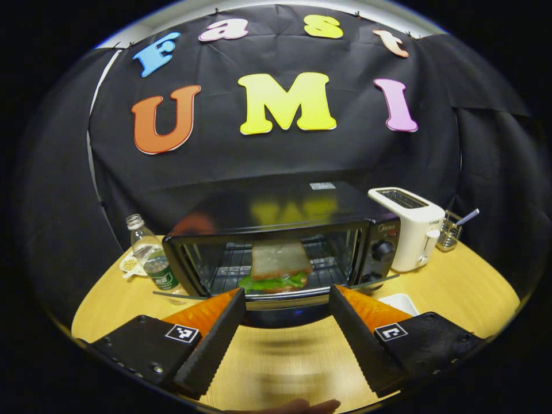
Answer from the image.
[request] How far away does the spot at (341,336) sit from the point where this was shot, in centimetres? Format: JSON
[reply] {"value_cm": 20.4}
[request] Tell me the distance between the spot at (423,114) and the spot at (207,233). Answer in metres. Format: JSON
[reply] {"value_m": 0.877}
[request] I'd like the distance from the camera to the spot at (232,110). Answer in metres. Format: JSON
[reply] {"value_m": 0.518}
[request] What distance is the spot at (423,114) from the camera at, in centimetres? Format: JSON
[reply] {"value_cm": 48.1}
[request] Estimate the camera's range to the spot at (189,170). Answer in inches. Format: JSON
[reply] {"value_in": 22.2}
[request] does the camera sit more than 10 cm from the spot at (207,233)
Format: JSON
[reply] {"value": true}
